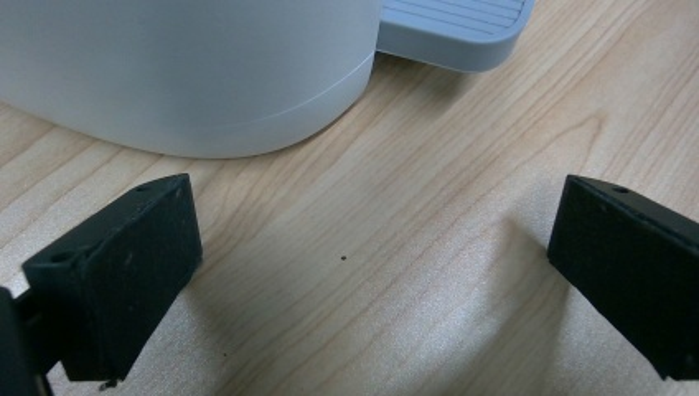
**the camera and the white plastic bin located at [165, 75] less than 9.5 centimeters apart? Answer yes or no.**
Yes.

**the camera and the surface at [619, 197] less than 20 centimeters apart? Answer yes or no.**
Yes.

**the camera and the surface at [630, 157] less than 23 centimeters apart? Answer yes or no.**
Yes.

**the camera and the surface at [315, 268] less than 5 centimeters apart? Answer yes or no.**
No.

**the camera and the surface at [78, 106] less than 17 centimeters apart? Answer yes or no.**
Yes.

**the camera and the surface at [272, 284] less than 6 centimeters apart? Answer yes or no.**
No.

